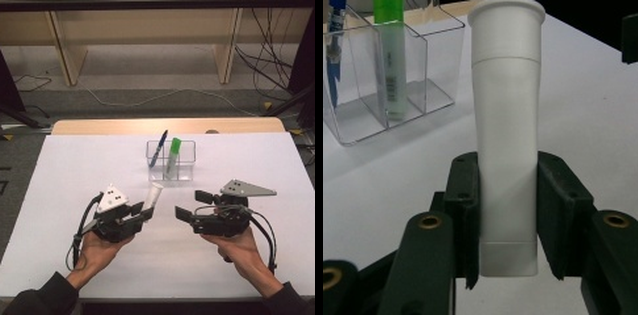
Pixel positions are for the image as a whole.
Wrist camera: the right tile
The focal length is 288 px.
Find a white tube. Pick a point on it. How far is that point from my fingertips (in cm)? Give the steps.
Where the fingertips would meet: at (506, 175), depth: about 11.4 cm
White tube: at (506, 130), depth: about 8.4 cm
Ahead = object depth - fingertip depth = 8.4 - 11.4 = -3.0 cm
Right of the fingertips: about -0.2 cm
Down from the fingertips: about -1.5 cm
Total distance = sqrt(ahead^2 + right^2 + down^2) = sqrt((-3.0)^2 + (-0.2)^2 + (-1.5)^2) = 3.4 cm
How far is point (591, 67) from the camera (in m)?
0.43
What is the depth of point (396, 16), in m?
0.24
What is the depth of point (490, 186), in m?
0.08
